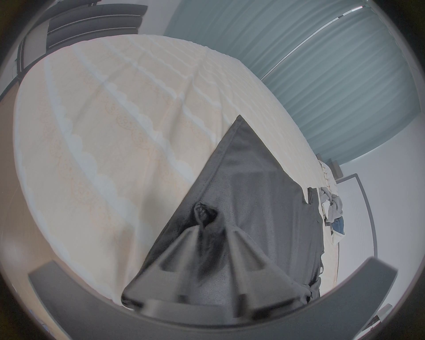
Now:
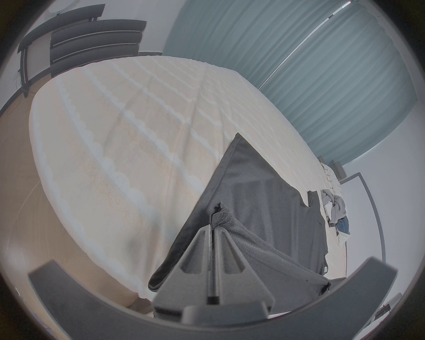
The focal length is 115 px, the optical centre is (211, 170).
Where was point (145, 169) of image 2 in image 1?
[118, 150]
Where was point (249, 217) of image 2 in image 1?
[249, 215]
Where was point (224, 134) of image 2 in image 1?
[223, 116]
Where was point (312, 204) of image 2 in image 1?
[312, 201]
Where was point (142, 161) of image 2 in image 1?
[117, 139]
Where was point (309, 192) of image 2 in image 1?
[309, 188]
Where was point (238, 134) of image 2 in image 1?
[239, 116]
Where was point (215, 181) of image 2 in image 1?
[210, 169]
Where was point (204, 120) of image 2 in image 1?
[200, 99]
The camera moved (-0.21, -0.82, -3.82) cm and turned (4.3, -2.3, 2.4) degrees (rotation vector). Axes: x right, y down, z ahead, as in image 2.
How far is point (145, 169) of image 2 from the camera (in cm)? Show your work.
In image 1: (118, 150)
Lens distortion: too large to triangulate
Depth ≈ 13.6 cm
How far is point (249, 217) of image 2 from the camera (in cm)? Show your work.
In image 1: (249, 215)
Lens distortion: small
Corrected for the turn = (249, 215) rotated by (-4.3, 2.3, -2.4) degrees = (258, 224)
Shift in x = 258 - 249 = 9 px, too small to triangulate
Depth ≈ 17.6 cm
